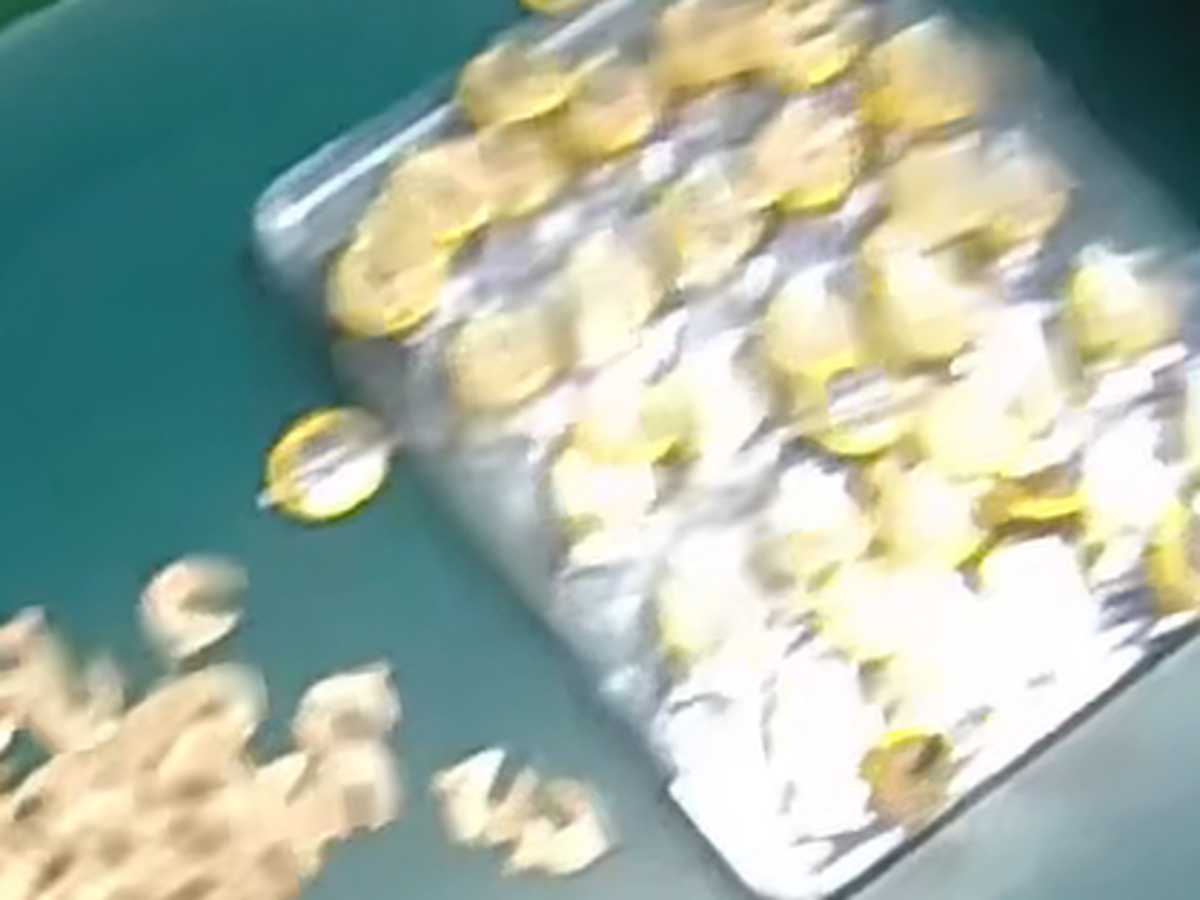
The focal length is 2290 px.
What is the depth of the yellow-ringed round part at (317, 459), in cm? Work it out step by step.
Opposite edges: (263, 466), (391, 466)
Physical span ≈ 2.5 cm
Span in pixels = 391 - 263 = 128 px
Depth = focal length × physical span / span in pixels = 2290 × 2.5 / 128 = 44.7 cm
